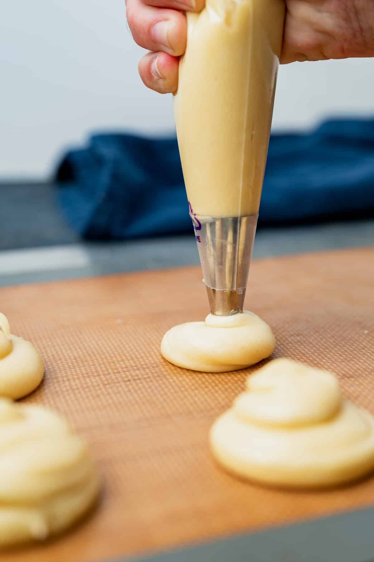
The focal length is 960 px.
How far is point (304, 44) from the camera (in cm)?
39.0
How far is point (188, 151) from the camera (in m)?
0.37
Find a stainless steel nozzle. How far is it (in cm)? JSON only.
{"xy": [225, 258], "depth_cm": 38.2}
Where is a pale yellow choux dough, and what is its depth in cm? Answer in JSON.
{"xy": [219, 343], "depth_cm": 37.5}
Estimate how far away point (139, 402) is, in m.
0.36
